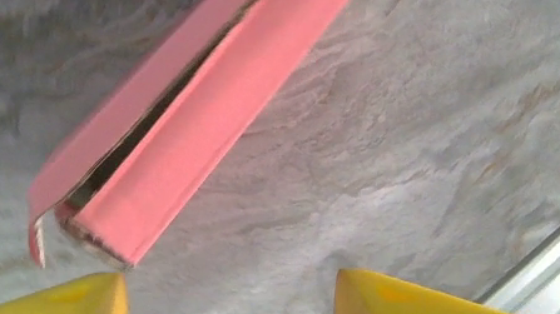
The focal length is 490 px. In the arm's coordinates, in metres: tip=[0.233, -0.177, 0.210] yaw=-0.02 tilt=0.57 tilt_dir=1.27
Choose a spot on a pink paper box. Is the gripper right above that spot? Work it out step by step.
Pink paper box: pixel (241, 75)
Going straight down, the gripper lands at: (169, 206)
Error right in the image ≈ 0.012 m
Error up in the image ≈ 0.051 m
Image right, in the arm's axes = (cos(yaw), sin(yaw)) = (cos(-0.02), sin(-0.02)) = (1.000, -0.020)
Image up, in the arm's axes = (-sin(yaw), cos(yaw)) = (0.020, 1.000)
Move = error right · image right + error up · image up = 0.012 · (1.000, -0.020) + 0.051 · (0.020, 1.000) = (0.013, 0.051) m
Target = tip + move = (0.233, -0.177) + (0.013, 0.051) = (0.246, -0.126) m
Length of the move = √(0.013² + 0.051²) = 0.053 m
Lined up (within 0.02 m)? 0.053 ≥ 0.02, so no
